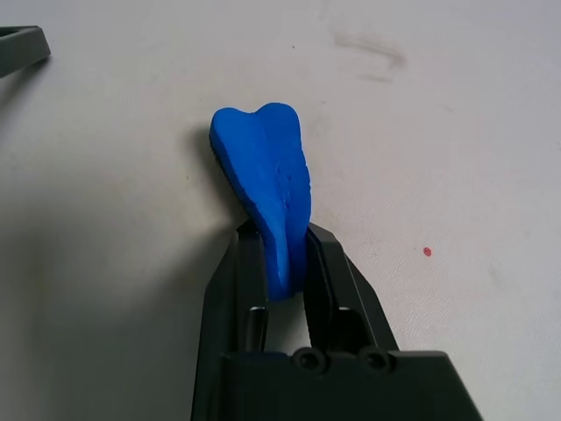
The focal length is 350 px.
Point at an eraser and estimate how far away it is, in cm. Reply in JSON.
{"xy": [268, 184], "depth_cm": 12.5}
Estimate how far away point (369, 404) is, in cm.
6.1
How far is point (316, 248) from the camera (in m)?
0.111
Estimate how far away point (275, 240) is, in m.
0.116
